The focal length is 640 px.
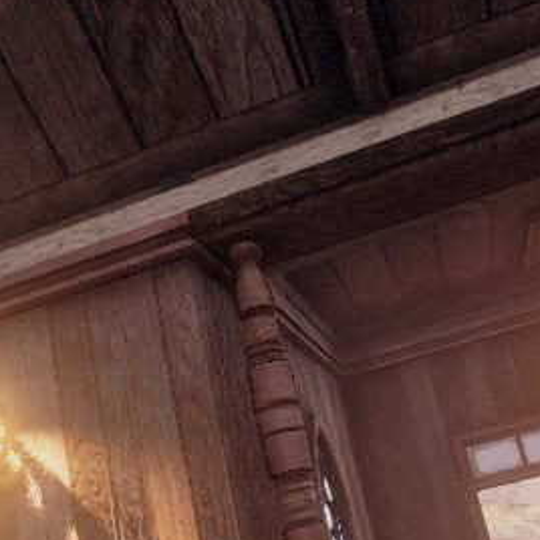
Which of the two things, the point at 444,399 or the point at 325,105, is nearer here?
the point at 325,105

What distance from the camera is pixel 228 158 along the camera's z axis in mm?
3977

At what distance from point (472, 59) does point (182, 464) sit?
2678 mm

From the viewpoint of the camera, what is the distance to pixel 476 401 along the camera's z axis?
22.1ft

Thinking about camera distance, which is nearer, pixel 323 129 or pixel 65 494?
pixel 65 494

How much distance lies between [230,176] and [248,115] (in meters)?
0.39

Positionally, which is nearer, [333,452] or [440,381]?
[333,452]

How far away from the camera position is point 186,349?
3558mm

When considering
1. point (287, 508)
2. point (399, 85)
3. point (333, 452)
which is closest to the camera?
point (287, 508)

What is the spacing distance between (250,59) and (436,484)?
4809 millimetres

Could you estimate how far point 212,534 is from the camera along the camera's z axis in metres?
3.15

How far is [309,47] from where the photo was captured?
3702mm

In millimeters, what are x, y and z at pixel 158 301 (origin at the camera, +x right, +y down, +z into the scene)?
(-617, 205, 3716)

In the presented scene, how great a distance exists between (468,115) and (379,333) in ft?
13.7

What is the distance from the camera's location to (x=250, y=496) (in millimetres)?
3439

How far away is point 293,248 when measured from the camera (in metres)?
4.07

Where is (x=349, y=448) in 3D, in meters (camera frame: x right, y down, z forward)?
(0.86, 1.93, 6.63)

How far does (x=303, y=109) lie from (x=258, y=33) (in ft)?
1.47

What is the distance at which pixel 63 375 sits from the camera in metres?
3.75

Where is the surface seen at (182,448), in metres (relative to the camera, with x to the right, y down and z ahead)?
(-0.46, 0.97, 3.37)

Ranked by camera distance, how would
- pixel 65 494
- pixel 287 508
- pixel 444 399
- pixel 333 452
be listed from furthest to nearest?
1. pixel 444 399
2. pixel 333 452
3. pixel 65 494
4. pixel 287 508

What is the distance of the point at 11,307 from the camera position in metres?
3.92

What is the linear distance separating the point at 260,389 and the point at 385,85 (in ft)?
5.64
